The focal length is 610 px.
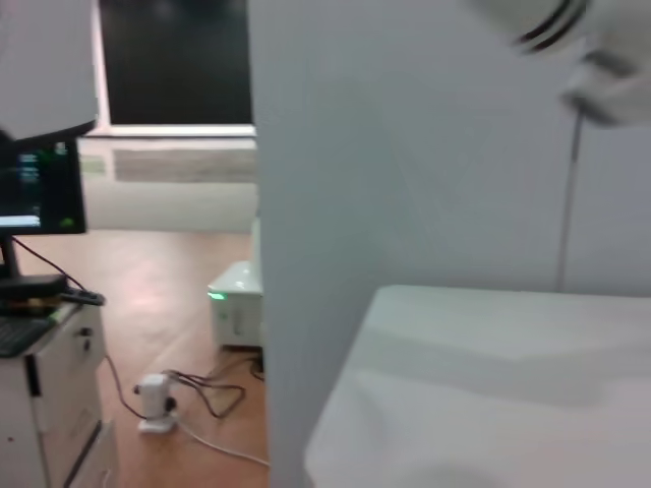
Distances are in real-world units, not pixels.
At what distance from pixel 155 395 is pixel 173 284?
1525 millimetres

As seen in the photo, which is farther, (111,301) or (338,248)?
(111,301)

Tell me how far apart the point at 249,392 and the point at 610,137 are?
5.835 ft

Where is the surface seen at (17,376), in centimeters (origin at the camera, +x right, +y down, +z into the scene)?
(-60.5, 25.1, 119.6)

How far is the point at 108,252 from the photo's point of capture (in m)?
4.048

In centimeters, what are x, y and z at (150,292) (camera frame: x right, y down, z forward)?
(-97.6, 24.6, 331.1)

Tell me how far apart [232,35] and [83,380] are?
5.020 metres

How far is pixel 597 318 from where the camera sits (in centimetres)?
69.6

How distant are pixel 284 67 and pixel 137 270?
10.290 feet

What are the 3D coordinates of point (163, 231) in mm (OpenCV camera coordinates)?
(-1255, -112, 4588)

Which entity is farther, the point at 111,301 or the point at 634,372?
the point at 111,301

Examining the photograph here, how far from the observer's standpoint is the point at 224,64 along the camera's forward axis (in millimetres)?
6020

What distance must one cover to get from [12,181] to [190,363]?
1384 mm

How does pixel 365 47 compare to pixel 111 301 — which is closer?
pixel 365 47

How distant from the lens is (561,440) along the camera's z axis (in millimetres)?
471

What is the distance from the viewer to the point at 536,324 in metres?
0.681

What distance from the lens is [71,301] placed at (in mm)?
1424

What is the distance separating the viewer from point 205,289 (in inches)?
132.75

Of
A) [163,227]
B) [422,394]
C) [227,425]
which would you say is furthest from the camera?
[163,227]

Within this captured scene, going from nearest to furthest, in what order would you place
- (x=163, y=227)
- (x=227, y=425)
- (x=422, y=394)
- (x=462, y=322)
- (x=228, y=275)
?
1. (x=422, y=394)
2. (x=462, y=322)
3. (x=227, y=425)
4. (x=228, y=275)
5. (x=163, y=227)

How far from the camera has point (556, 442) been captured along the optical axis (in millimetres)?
470

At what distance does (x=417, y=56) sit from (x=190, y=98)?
19.062 ft

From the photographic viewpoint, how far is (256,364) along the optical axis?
8.065 feet
